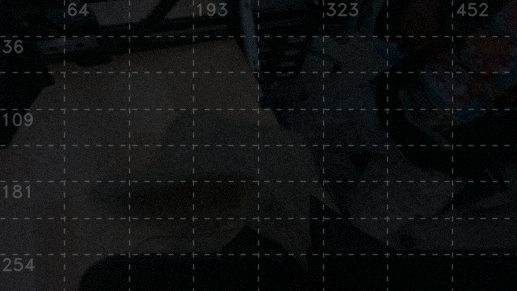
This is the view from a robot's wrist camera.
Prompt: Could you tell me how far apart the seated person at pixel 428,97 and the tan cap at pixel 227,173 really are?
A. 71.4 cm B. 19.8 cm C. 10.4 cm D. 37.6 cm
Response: A

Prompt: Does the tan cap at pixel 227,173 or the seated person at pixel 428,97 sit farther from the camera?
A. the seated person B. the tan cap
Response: A

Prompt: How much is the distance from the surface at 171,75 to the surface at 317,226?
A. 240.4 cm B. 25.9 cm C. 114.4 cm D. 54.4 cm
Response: D

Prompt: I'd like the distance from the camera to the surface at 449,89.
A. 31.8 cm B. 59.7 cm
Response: B

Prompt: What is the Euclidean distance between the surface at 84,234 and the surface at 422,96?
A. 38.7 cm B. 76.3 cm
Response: B

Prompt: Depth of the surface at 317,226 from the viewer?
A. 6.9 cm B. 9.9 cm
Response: A

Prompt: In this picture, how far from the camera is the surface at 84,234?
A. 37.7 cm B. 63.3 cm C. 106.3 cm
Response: A

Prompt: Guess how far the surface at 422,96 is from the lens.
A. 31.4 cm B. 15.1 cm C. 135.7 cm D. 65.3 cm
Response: D

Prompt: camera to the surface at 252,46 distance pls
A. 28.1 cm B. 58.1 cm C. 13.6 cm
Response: B

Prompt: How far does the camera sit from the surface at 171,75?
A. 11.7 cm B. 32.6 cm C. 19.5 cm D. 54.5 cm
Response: D

